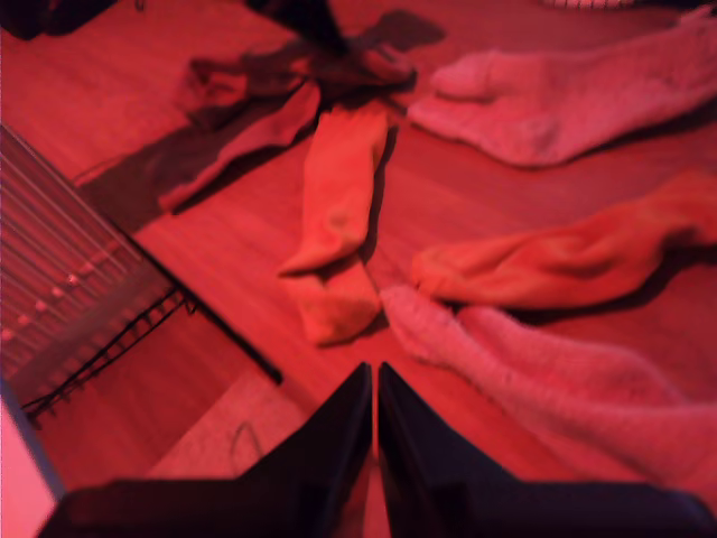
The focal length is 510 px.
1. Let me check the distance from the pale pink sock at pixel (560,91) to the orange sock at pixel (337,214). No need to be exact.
Somewhere around 19cm.
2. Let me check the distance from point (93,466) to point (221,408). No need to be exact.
Somewhere around 33cm.
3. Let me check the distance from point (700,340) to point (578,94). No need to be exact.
Somewhere around 20cm.
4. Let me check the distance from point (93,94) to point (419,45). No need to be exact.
Somewhere around 39cm.
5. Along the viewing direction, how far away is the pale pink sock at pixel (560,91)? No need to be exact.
38cm from the camera.
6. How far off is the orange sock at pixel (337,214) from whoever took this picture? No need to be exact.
36cm from the camera.
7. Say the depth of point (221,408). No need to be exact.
Somewhere near 120cm.
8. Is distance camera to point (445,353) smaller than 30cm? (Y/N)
Y
